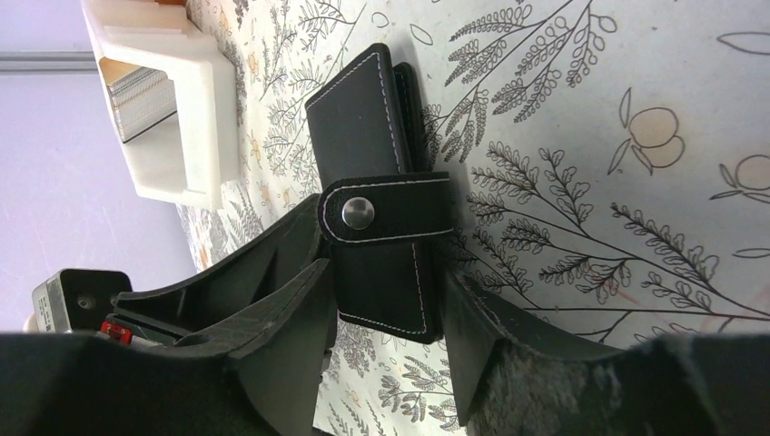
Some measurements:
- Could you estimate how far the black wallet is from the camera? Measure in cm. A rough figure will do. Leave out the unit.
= 13
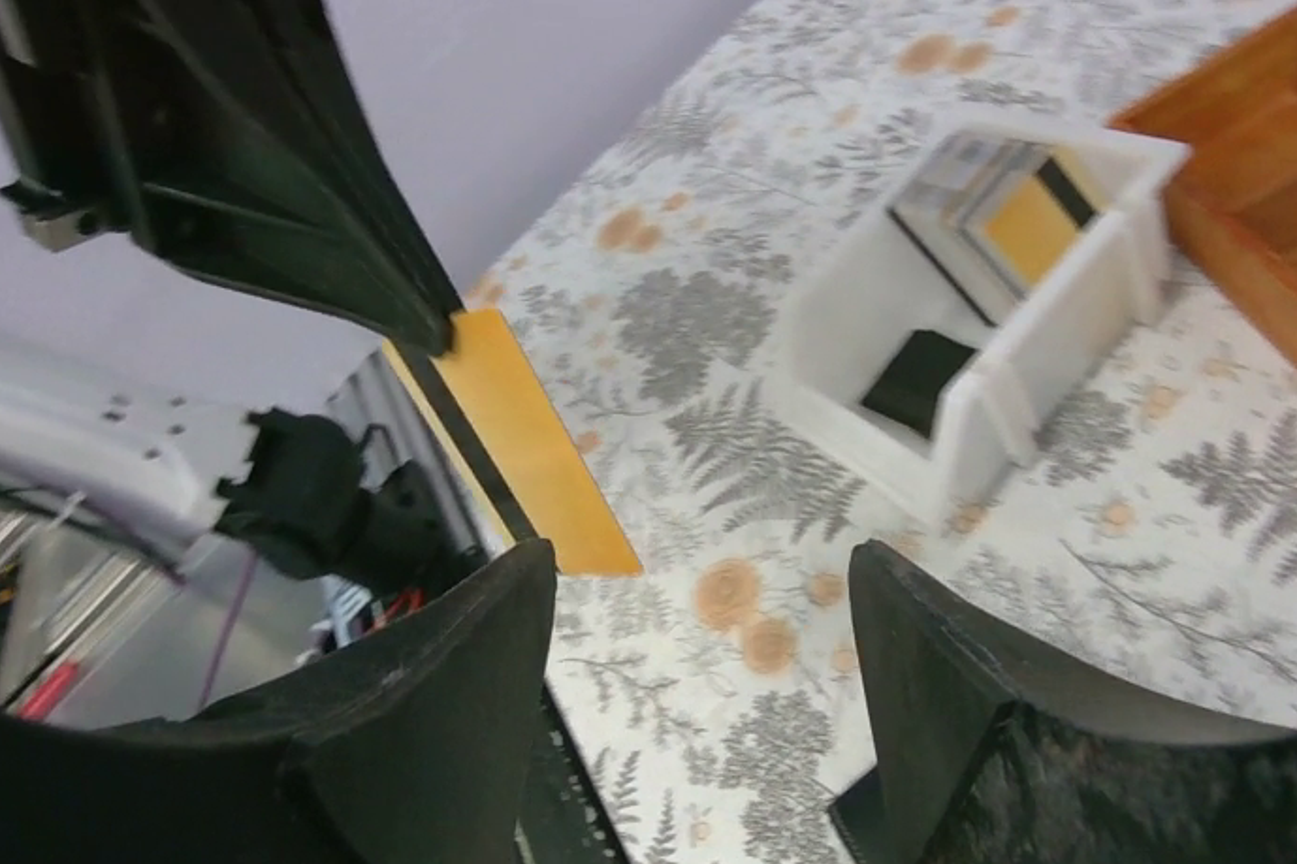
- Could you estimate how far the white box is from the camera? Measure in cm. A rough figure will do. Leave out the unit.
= 42
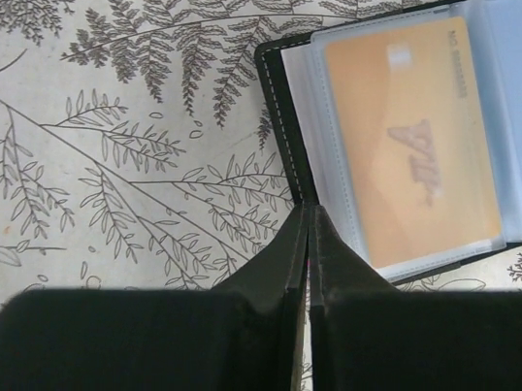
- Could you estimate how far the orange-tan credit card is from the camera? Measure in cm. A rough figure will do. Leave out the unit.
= 15
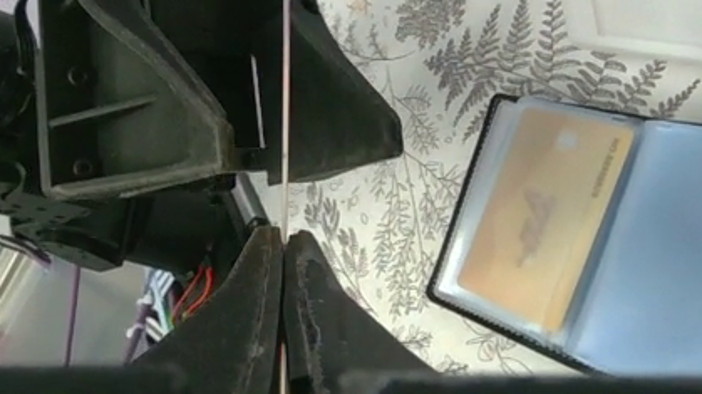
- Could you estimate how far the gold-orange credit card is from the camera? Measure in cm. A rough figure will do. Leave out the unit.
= 30
